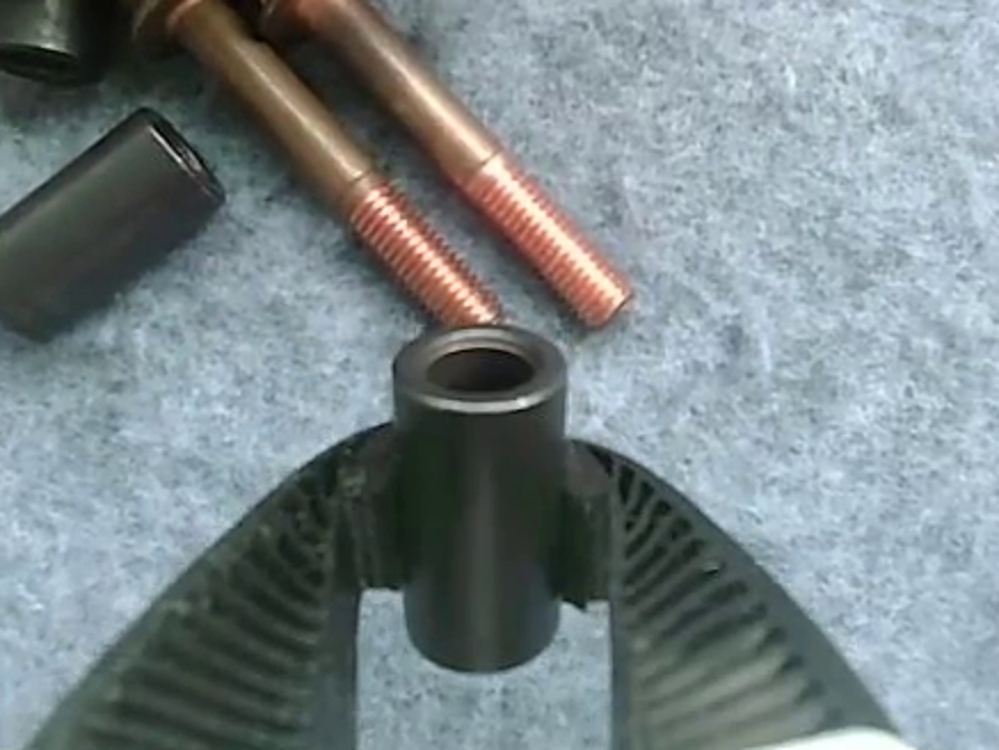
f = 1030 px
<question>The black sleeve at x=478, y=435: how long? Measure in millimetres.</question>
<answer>38 millimetres</answer>
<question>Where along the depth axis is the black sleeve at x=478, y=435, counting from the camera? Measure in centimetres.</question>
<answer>11 centimetres</answer>
